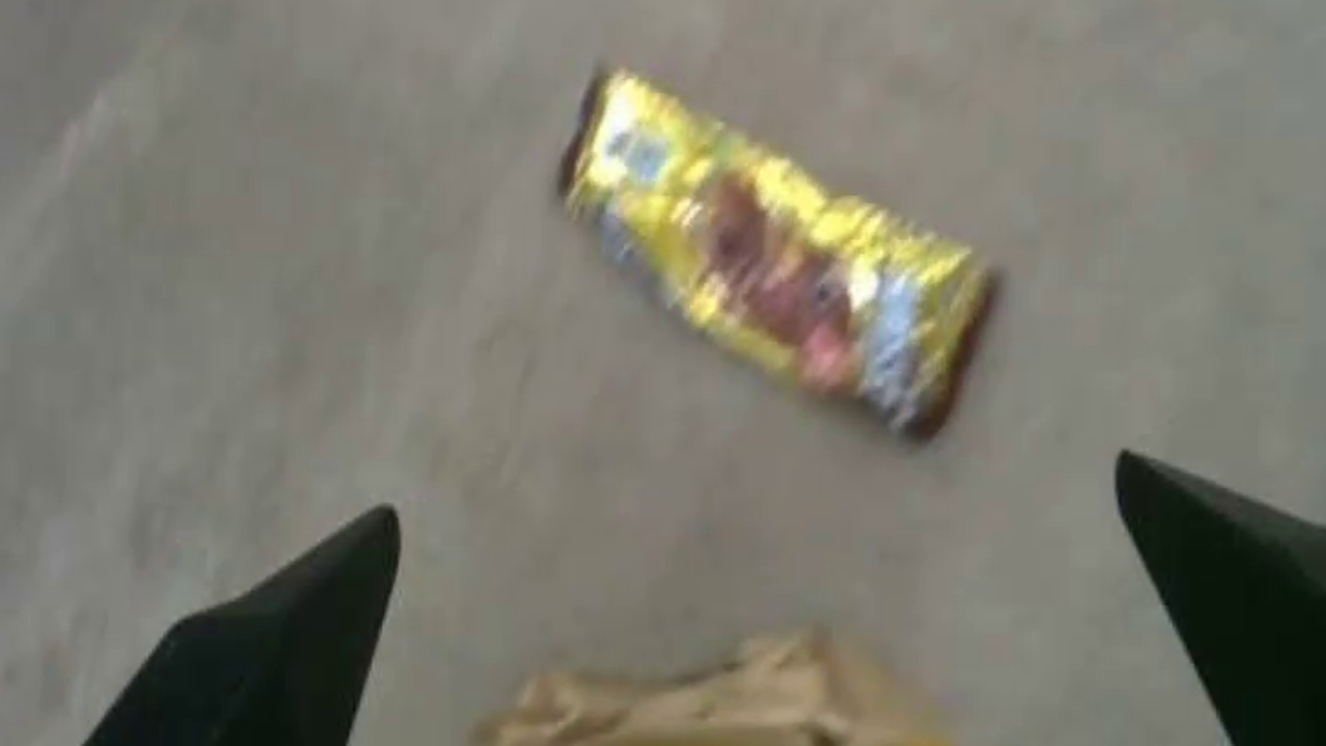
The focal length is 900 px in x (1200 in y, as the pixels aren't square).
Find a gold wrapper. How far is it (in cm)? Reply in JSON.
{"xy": [780, 253], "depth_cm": 42.1}
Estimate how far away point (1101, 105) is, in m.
0.449
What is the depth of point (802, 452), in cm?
39.6
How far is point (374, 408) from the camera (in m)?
0.410
